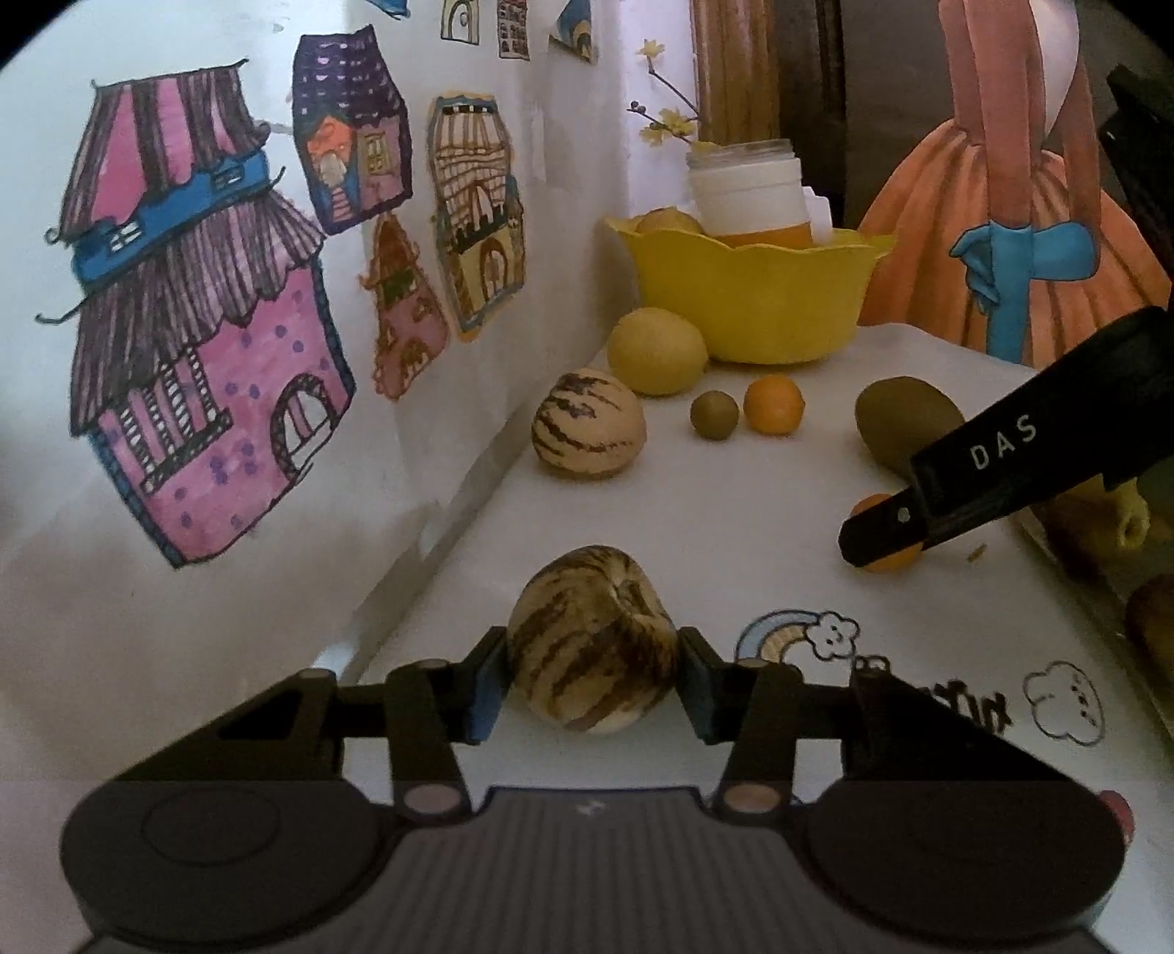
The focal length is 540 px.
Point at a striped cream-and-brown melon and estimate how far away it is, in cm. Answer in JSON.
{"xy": [591, 646], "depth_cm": 12.2}
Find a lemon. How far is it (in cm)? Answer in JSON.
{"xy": [657, 351], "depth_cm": 31.0}
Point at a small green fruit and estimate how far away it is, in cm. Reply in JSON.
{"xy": [714, 415], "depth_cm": 27.9}
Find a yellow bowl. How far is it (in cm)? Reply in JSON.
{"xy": [749, 301], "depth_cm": 31.2}
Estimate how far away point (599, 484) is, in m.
0.258
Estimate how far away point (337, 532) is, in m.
0.141
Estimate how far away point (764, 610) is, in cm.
18.8
